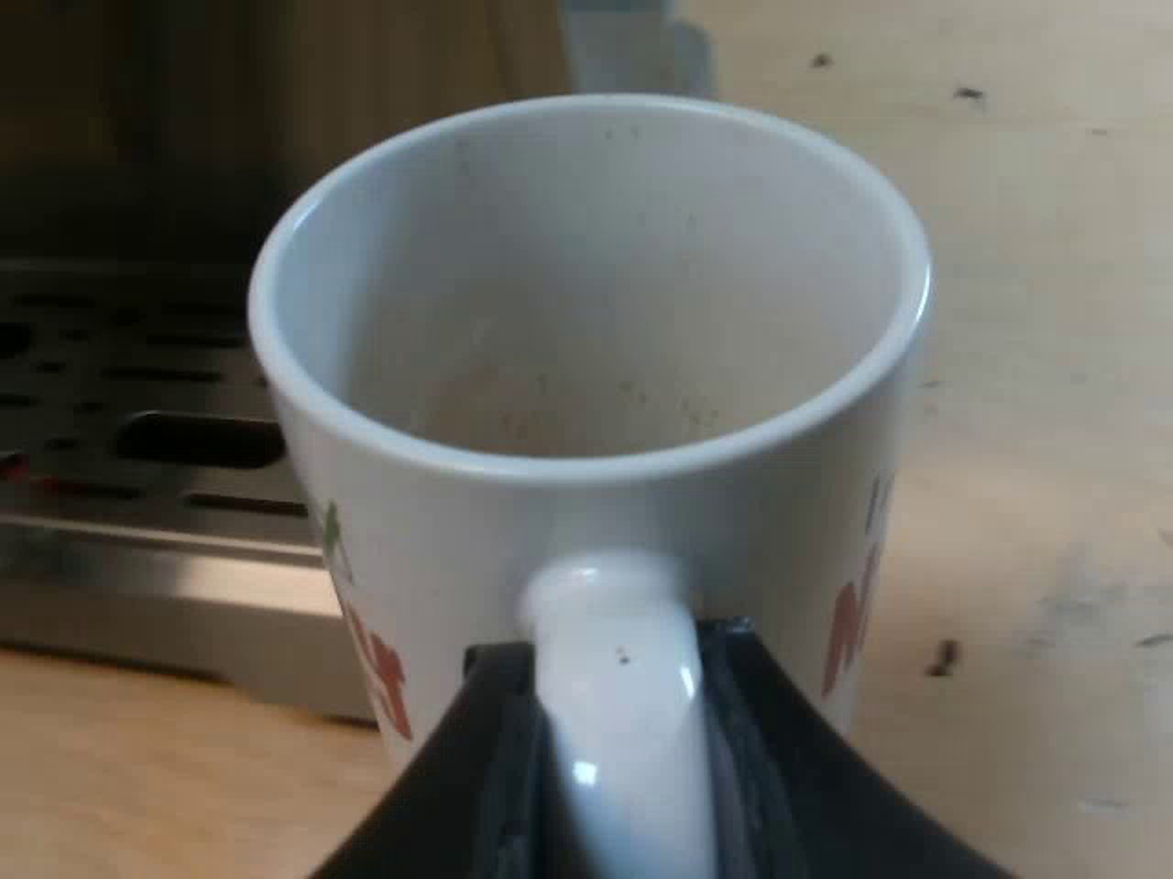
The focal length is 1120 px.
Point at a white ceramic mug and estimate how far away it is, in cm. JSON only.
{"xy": [552, 531], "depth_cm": 11.8}
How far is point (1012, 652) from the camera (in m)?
0.31
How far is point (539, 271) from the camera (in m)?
0.18
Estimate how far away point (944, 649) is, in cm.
31.0
